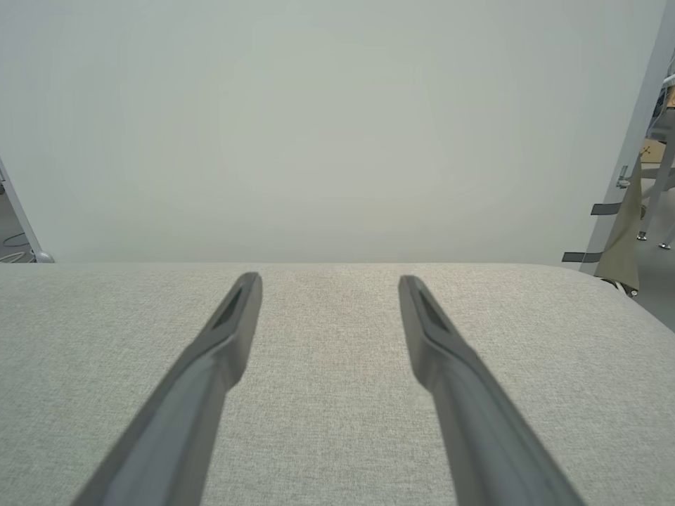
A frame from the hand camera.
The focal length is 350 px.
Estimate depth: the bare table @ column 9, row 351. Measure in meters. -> 0.305 m
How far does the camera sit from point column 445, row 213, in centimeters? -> 63.2 cm
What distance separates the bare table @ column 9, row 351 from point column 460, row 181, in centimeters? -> 64.1 cm
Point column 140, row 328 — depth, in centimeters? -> 33.6 cm
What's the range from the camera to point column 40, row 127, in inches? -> 24.9 in
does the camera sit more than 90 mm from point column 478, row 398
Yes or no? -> no
